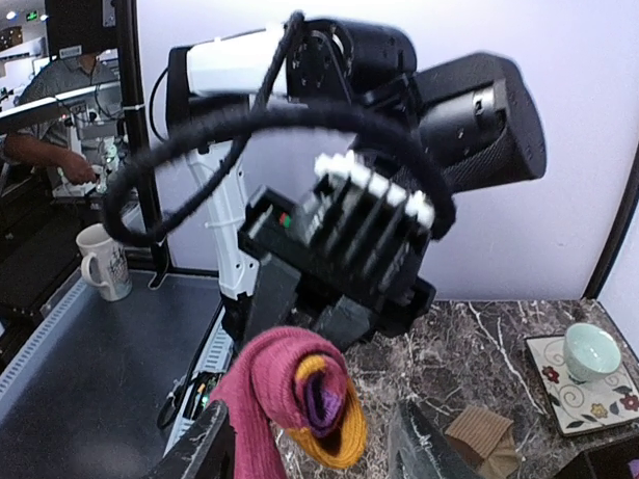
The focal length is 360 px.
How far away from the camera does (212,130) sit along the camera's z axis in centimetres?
7.4

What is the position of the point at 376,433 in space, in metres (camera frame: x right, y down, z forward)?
(0.079, 0.264, 0.433)

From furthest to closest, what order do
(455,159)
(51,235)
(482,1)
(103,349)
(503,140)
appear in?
(51,235) → (103,349) → (482,1) → (455,159) → (503,140)

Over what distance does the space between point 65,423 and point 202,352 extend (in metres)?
0.26

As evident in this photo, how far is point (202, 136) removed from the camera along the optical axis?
0.07m

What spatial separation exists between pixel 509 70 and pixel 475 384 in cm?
49.7

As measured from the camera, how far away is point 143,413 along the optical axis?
0.43m

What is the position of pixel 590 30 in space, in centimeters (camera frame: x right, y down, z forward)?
(49.3, -37.5, 43.7)

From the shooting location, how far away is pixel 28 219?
243.4 centimetres

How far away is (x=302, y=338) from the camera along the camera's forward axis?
124mm

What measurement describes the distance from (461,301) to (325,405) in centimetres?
62.6

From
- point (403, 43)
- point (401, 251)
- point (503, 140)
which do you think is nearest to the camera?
point (401, 251)

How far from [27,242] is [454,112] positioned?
9.900 ft

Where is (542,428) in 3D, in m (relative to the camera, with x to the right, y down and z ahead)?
(0.337, 0.283, 0.411)

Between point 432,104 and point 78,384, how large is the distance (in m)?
0.61

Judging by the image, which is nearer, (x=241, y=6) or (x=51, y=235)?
(x=241, y=6)

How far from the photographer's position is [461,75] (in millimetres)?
152

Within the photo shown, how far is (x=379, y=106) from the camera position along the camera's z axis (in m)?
0.20

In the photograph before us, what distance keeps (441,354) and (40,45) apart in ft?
14.62

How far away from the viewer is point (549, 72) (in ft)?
1.61

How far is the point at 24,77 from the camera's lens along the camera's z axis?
256.2 centimetres

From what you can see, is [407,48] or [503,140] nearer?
[503,140]
